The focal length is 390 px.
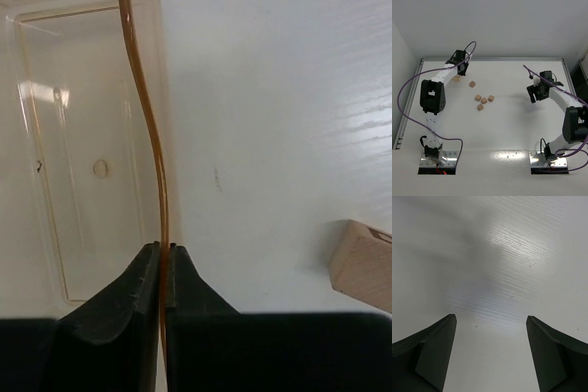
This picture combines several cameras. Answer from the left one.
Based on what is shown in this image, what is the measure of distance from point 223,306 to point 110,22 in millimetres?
124

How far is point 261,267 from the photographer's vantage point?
21.8 centimetres

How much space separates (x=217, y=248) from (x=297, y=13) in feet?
0.416

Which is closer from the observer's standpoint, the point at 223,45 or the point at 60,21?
the point at 60,21

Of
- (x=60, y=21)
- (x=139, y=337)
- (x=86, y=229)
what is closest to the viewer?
(x=139, y=337)

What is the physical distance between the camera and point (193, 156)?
0.213 metres

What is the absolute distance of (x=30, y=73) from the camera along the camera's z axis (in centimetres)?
16.0

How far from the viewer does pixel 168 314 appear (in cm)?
8.1

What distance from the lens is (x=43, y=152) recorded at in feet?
0.549

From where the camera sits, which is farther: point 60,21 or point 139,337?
point 60,21

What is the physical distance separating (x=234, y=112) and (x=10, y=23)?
11.0 cm

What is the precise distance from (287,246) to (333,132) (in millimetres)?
64

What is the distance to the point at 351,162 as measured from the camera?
7.69 inches

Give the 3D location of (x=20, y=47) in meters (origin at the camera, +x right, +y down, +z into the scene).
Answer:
(-0.072, -0.061, 0.156)

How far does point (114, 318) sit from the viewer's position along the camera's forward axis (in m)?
0.078

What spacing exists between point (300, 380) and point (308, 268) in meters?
0.190

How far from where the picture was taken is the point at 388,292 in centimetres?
17.5

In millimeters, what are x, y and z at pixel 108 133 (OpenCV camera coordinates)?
(-38, -27, 168)

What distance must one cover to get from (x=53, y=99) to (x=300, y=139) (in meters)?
0.119

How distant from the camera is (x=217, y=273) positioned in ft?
0.740

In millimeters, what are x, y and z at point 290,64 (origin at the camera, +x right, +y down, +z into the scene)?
(46, -64, 193)

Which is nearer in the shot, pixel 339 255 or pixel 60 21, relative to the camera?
pixel 60 21

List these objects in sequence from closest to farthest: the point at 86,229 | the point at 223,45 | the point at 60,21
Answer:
the point at 60,21 → the point at 86,229 → the point at 223,45
